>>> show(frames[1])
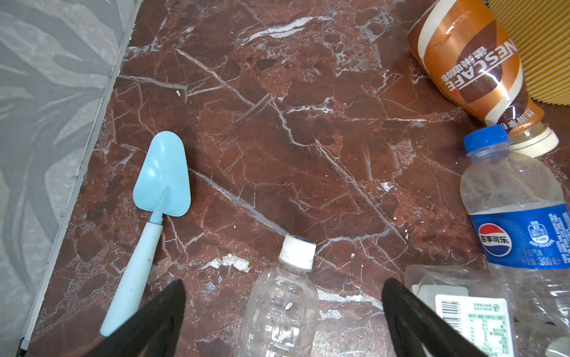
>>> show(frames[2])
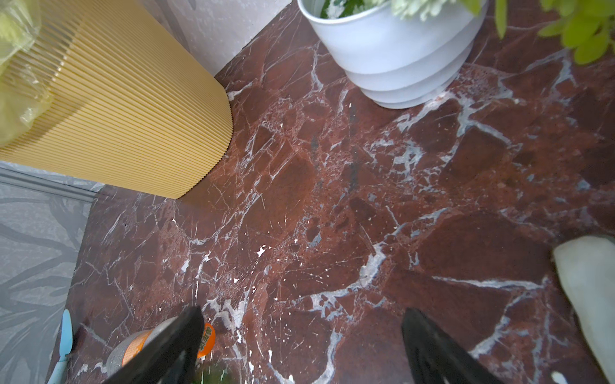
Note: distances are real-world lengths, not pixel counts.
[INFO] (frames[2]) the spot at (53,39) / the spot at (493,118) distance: 381mm.
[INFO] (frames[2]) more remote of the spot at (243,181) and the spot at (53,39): The spot at (243,181).
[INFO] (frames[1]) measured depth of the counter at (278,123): 245mm.
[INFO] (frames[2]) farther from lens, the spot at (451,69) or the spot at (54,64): The spot at (54,64).
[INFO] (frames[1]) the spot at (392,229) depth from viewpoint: 212mm.
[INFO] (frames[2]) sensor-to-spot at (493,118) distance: 173mm.
